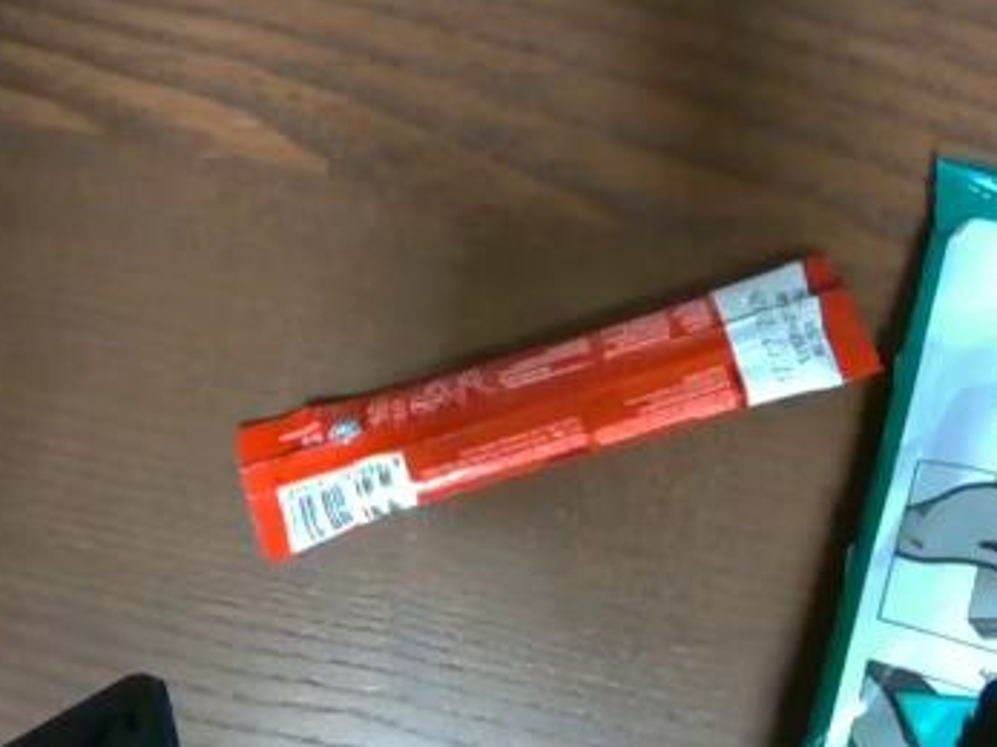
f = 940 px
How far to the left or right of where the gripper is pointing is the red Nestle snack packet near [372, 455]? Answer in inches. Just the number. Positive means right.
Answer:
-1.8
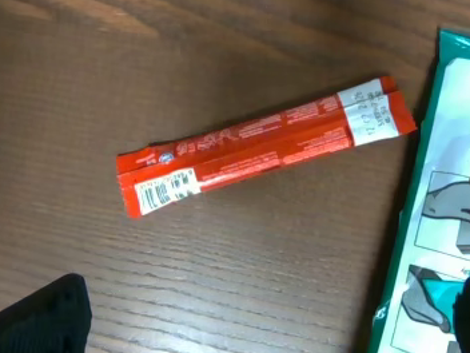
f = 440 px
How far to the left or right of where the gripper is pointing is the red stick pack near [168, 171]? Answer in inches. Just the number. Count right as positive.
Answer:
-2.0
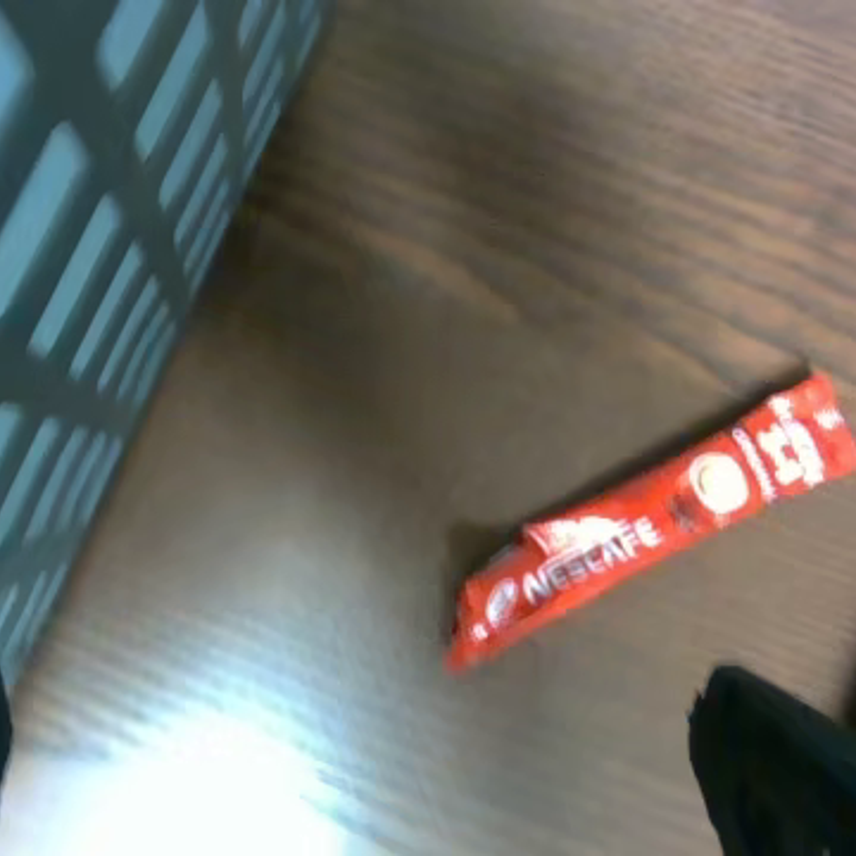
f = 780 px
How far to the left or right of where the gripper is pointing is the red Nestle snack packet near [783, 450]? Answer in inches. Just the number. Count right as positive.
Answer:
5.7
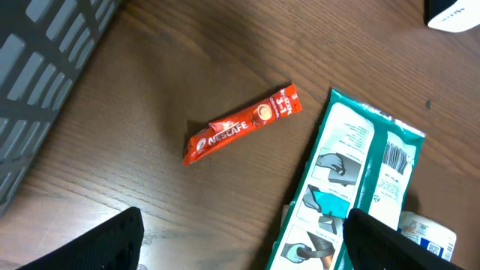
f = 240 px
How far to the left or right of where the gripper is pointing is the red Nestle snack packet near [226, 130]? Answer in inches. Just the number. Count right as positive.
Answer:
-0.6
